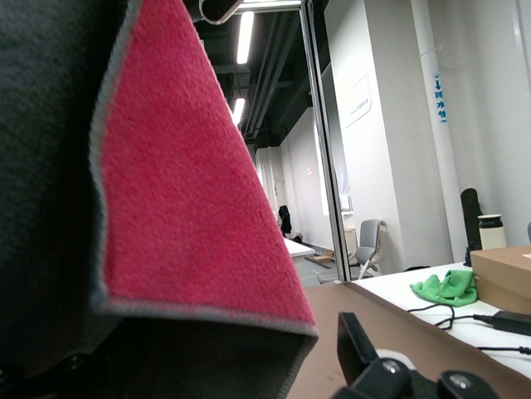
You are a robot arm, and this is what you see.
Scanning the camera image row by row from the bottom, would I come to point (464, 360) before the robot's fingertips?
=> Yes.
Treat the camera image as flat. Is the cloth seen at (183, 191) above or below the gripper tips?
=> In the camera image, the cloth seen at (183, 191) is above the gripper tips.
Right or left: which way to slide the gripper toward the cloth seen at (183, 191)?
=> To reach the cloth seen at (183, 191), the hand has to go left.
